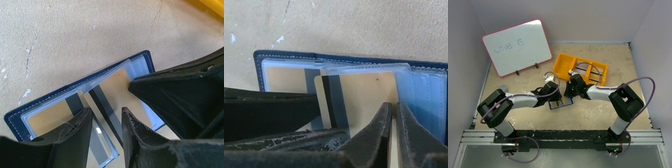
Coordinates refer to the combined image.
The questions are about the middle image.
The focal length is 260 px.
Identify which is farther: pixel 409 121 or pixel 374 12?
pixel 374 12

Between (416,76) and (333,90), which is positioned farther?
(333,90)

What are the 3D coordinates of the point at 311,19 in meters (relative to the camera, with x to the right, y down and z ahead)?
(-0.015, -0.042, 0.178)

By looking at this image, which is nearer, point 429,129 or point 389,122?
point 389,122

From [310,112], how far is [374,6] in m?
0.078

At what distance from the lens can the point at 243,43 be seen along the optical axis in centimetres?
22.9

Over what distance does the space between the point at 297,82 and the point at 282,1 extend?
0.185 feet

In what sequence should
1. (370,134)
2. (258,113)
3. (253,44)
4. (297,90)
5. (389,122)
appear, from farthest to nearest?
(253,44) → (297,90) → (258,113) → (389,122) → (370,134)

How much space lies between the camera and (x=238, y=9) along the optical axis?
221 mm

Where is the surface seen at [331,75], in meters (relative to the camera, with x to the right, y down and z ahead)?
(-0.002, -0.005, 0.170)

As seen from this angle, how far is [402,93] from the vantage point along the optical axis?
0.145m

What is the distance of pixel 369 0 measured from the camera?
5.84 inches

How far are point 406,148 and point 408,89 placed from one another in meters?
0.068

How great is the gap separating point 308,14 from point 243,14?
0.212 feet

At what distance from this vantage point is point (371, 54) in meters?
0.157

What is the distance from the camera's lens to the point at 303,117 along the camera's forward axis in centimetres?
17.5

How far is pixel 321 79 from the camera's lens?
17.2 centimetres

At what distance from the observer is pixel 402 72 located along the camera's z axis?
143mm

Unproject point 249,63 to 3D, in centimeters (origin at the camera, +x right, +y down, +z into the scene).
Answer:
(-6.8, -1.7, 23.1)

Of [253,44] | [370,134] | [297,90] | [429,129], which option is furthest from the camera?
[253,44]

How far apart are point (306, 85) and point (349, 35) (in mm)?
50

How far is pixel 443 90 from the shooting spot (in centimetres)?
13.2

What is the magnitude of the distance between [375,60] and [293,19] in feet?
0.222
